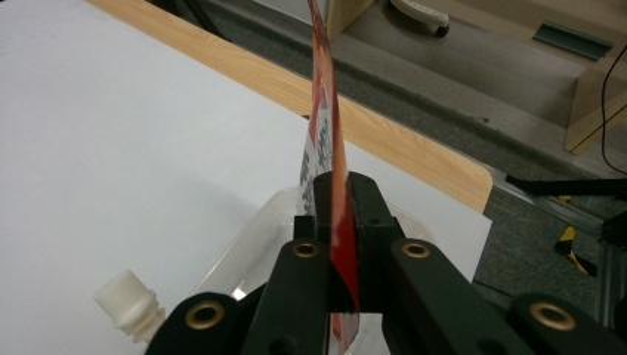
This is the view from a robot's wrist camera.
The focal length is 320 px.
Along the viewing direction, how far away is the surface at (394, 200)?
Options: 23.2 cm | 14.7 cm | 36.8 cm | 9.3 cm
36.8 cm
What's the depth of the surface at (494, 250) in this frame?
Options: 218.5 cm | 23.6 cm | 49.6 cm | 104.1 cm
104.1 cm
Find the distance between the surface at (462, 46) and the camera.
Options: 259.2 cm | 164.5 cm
164.5 cm
